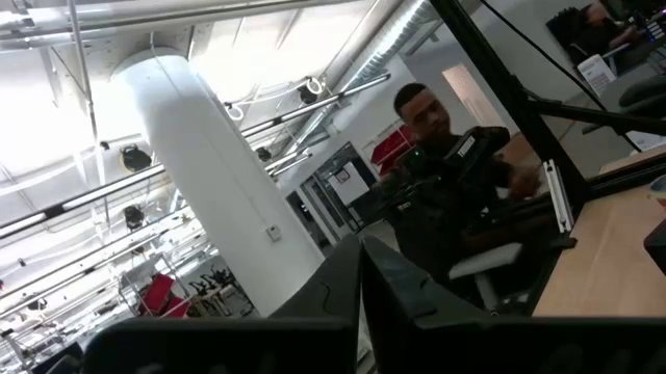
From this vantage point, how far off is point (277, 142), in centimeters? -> 443.5 centimeters.
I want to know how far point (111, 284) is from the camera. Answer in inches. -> 156.3 inches.
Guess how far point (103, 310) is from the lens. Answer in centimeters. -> 391.7 centimeters.
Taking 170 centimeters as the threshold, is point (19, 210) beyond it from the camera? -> Yep.
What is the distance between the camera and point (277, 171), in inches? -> 173.0 inches.
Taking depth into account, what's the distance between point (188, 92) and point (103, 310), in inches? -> 134.0 inches.
